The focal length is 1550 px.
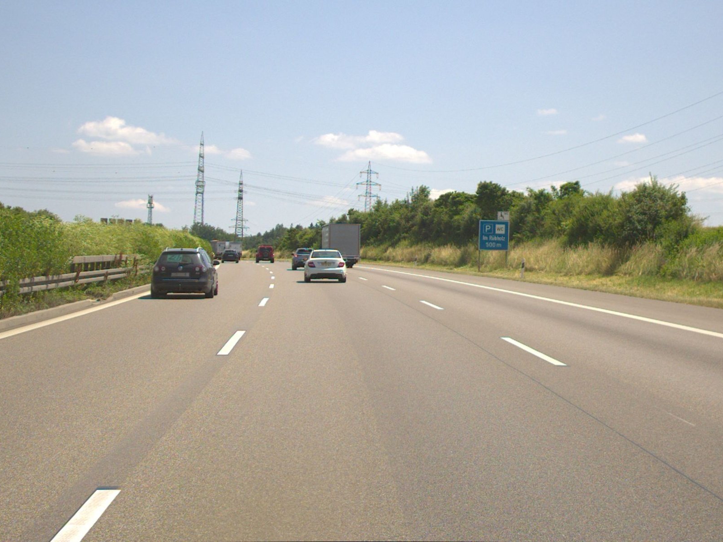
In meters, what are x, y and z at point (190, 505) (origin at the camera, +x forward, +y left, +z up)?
(8.94, 0.99, -1.35)

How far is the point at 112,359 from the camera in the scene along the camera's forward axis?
2014 centimetres

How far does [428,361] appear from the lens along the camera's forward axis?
20.2 metres

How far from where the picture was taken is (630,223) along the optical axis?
7920 cm

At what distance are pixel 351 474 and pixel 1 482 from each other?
2.24 meters

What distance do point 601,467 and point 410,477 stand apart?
1.38 metres

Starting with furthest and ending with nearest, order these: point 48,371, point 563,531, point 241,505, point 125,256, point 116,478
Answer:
point 125,256 > point 48,371 > point 116,478 > point 241,505 > point 563,531

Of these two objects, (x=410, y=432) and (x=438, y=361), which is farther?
(x=438, y=361)

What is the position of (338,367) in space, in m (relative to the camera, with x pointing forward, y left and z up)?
(18.73, 0.28, -1.17)

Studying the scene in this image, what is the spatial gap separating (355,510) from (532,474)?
73.4 inches

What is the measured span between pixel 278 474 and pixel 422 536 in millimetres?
2224

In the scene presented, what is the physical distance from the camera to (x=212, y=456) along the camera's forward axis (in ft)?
35.9

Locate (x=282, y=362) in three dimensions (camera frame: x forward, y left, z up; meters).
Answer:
(19.51, 0.99, -1.14)

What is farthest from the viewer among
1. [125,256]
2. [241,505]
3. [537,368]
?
[125,256]

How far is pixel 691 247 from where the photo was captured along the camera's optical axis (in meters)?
65.3

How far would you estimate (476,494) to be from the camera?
9436 mm

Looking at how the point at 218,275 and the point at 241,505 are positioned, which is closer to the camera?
the point at 241,505

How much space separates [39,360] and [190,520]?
11590 mm

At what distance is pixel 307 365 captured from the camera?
19.3 metres

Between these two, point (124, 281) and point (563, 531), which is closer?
point (563, 531)

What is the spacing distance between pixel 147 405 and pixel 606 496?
19.4 ft

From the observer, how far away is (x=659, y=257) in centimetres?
6648

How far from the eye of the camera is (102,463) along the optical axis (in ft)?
35.2
